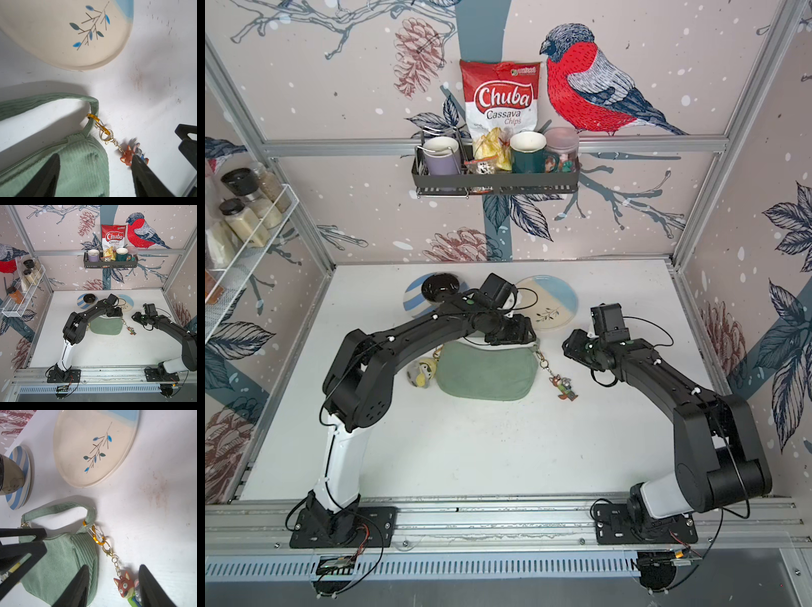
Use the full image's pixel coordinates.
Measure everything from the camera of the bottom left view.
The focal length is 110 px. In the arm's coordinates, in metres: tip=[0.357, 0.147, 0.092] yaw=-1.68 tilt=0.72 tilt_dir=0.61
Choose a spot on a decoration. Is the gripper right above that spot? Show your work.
Decoration: pixel (125, 587)
Where the gripper would land: (141, 546)
Error right in the image ≈ -0.018 m
Error up in the image ≈ -0.052 m
Image right, in the arm's axes = (cos(yaw), sin(yaw)) = (cos(-1.68), sin(-1.68)) = (-0.109, -0.994)
Image up, in the arm's axes = (-sin(yaw), cos(yaw)) = (0.994, -0.109)
Move = error right * image right + error up * image up = -0.018 * (-0.109, -0.994) + (-0.052) * (0.994, -0.109) = (-0.050, 0.024) m
New position = tip + move = (0.357, 0.147) + (-0.050, 0.024) = (0.307, 0.171) m
Distance to move = sqrt((-0.050)^2 + 0.024^2) = 0.055 m
Lined up (within 0.02 m)? 0.055 >= 0.02, so no
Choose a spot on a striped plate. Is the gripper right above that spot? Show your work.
Striped plate: pixel (26, 486)
Where the gripper would land: (141, 546)
Error right in the image ≈ -0.359 m
Error up in the image ≈ 0.124 m
Image right, in the arm's axes = (cos(yaw), sin(yaw)) = (cos(-1.68), sin(-1.68)) = (-0.109, -0.994)
Image up, in the arm's axes = (-sin(yaw), cos(yaw)) = (0.994, -0.109)
Move = error right * image right + error up * image up = -0.359 * (-0.109, -0.994) + 0.124 * (0.994, -0.109) = (0.162, 0.343) m
New position = tip + move = (0.357, 0.147) + (0.162, 0.343) = (0.519, 0.490) m
Distance to move = sqrt(0.162^2 + 0.343^2) = 0.379 m
Lined up (within 0.02 m)? 0.379 >= 0.02, so no
